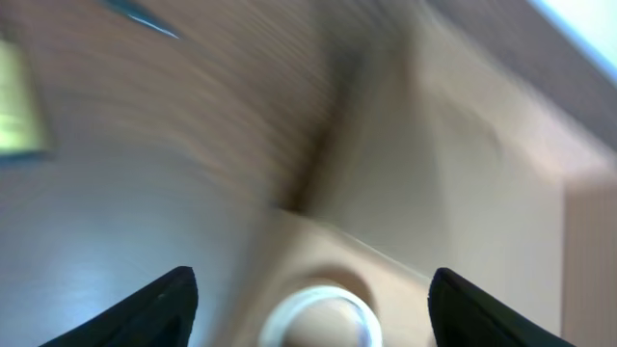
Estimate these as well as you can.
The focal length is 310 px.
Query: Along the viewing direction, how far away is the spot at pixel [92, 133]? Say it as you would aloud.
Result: Twenty-two centimetres.
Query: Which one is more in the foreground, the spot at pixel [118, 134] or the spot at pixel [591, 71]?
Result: The spot at pixel [118, 134].
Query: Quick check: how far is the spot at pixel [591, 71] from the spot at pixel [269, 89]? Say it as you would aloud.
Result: Thirty-eight centimetres.
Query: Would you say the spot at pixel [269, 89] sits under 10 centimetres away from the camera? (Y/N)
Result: N.
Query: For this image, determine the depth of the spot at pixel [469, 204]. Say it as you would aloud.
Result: Thirty-one centimetres.
